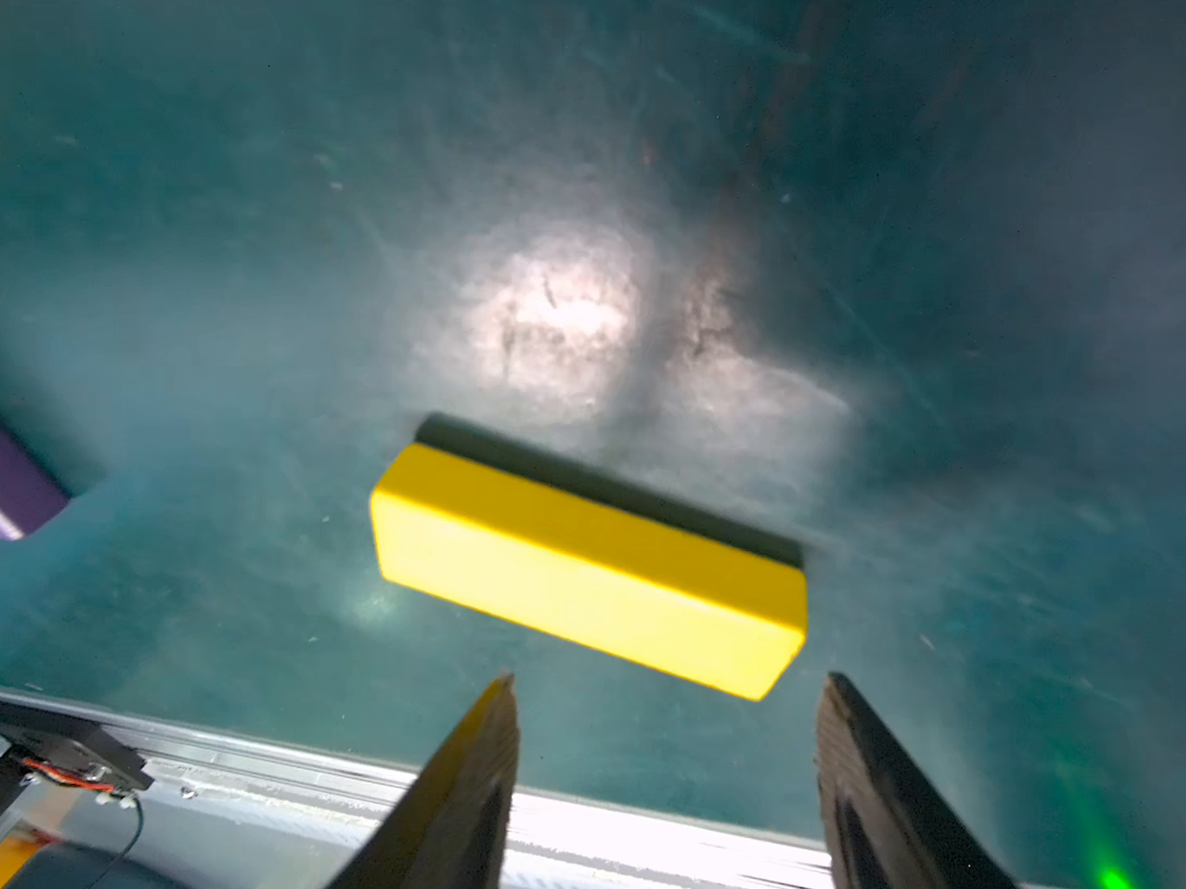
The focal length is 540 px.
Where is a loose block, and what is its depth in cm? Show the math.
Position in the image: (584, 572)
Edge pixels: (371, 501), (802, 643)
Apparent size = √((802 − 371)² + (643 − 501)²) = 454 px
Physical size ≈ 8.9 cm
Distance from the camera = focal length × physical size / apparent size = 540 × 8.9 / 454 = 10.6 cm
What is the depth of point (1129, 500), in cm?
9.2
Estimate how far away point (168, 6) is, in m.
0.076
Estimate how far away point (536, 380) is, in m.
0.101
